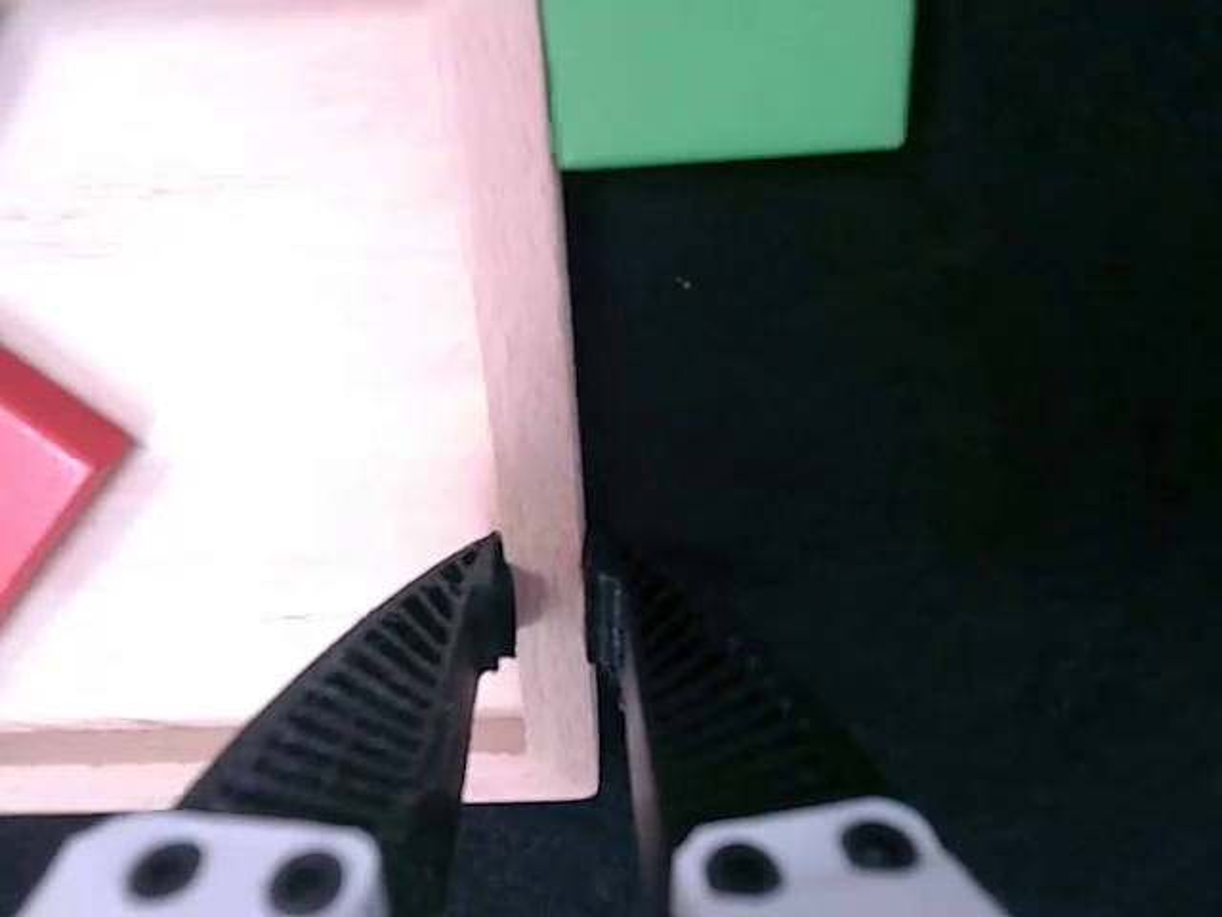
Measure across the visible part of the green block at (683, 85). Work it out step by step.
Real span ≈ 4.1 cm
Edge pixels: (548, 85), (909, 85)
Span in the image = 909 − 548 = 361 px
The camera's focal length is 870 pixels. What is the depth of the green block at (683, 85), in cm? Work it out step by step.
Depth = focal length × real span ÷ span in the image = 870 × 4.1 ÷ 361 = 9.9 cm
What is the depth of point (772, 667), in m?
0.101
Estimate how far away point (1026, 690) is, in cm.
13.7
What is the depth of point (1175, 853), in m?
0.151
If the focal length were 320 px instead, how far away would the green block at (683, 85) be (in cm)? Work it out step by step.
Depth = focal length × real span ÷ span in the image = 320 × 4.1 ÷ 361 = 3.6 cm
